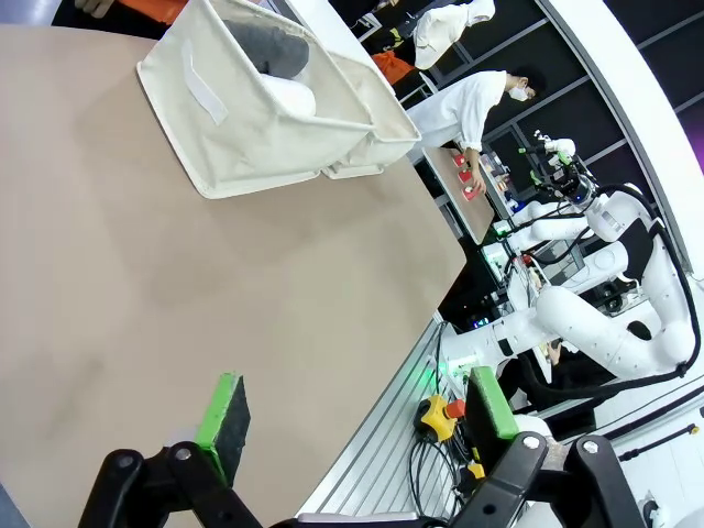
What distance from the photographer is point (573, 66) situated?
11.154ft

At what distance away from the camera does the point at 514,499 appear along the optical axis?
71 millimetres

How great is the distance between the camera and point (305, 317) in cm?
46.4

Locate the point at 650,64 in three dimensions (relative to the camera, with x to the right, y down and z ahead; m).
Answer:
(2.955, -2.039, 2.732)

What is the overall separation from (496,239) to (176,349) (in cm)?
221.8

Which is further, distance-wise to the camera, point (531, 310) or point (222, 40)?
point (531, 310)

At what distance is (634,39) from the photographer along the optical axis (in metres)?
2.74

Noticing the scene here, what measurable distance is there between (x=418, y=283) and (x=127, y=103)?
598 mm

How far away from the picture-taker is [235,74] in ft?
1.16

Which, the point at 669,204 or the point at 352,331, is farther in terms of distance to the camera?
the point at 669,204

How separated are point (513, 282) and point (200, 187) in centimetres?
216.8

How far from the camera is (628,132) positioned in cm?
315.6

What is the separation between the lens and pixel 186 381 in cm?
30.2

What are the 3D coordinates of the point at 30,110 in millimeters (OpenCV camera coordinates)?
(-304, -152, 265)

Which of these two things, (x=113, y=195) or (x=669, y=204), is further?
(x=669, y=204)

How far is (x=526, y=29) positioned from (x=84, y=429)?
4.87 metres

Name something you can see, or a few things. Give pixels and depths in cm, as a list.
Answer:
- baskets (248, 116): 36.6 cm

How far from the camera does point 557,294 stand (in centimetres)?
90.3
